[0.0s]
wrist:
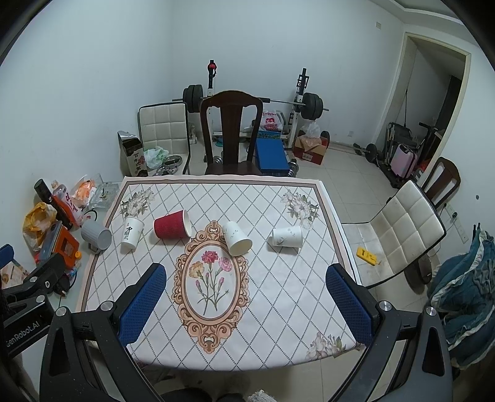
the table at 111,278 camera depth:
461 millimetres
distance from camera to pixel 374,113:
2128 millimetres
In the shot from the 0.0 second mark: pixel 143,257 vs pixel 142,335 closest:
Pixel 142,335
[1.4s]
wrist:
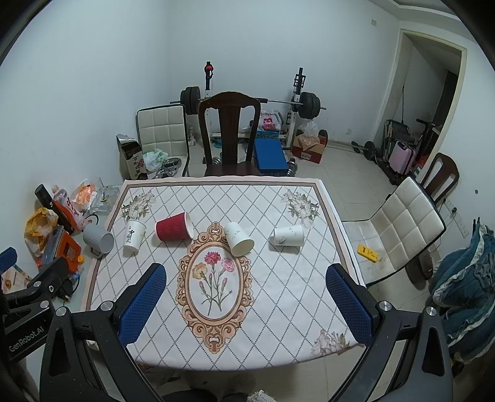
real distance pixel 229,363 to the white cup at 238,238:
348 millimetres
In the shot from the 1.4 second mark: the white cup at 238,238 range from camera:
532 millimetres
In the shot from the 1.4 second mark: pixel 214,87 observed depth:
1848 millimetres
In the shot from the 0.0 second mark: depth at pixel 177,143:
1365 millimetres
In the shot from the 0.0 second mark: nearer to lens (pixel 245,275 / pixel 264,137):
Pixel 245,275
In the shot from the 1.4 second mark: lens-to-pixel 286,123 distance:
2238 millimetres
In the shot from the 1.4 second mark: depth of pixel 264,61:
1658 millimetres
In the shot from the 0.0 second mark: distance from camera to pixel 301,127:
2132 millimetres
